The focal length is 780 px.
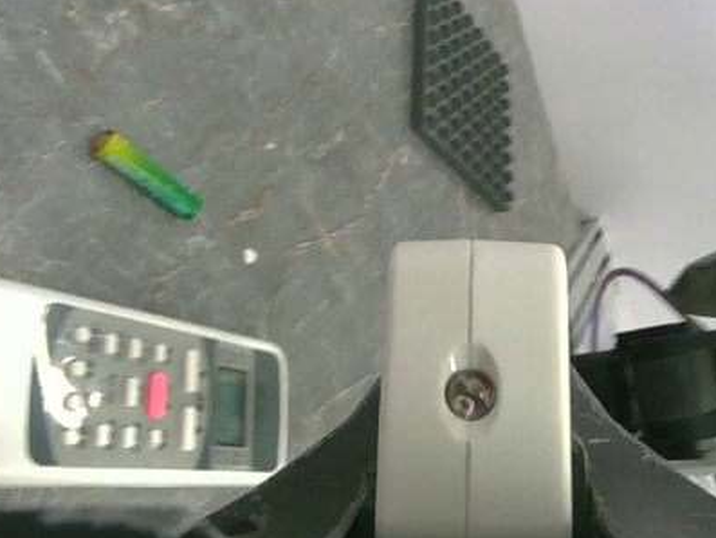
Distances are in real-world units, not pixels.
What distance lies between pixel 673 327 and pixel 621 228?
326mm

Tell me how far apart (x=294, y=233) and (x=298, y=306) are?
3.3cm

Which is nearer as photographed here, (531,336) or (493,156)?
(531,336)

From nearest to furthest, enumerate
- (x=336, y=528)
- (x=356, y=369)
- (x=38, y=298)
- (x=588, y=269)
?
(x=336, y=528), (x=38, y=298), (x=356, y=369), (x=588, y=269)

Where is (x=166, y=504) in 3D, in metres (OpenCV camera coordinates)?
(-0.063, 0.079, 0.274)

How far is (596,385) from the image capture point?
0.514m

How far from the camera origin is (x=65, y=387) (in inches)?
9.14

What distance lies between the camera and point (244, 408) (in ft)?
0.950

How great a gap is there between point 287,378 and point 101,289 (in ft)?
0.317

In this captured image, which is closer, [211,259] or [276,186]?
[211,259]

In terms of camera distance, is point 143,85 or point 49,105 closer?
point 49,105

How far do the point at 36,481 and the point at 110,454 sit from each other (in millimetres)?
23

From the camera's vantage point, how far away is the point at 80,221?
268mm

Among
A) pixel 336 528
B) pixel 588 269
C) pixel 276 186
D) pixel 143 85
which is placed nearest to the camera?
pixel 336 528

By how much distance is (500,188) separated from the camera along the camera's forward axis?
0.560 m

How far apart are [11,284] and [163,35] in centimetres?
12.8

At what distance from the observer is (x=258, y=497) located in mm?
85

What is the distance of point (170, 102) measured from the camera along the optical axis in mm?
310

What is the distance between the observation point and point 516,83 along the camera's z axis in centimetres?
65.8

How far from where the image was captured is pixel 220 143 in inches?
12.97

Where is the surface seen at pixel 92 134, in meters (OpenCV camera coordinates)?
(-0.087, -0.045, 0.278)

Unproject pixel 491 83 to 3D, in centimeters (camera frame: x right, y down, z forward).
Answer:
(10.0, -13.8, 57.1)
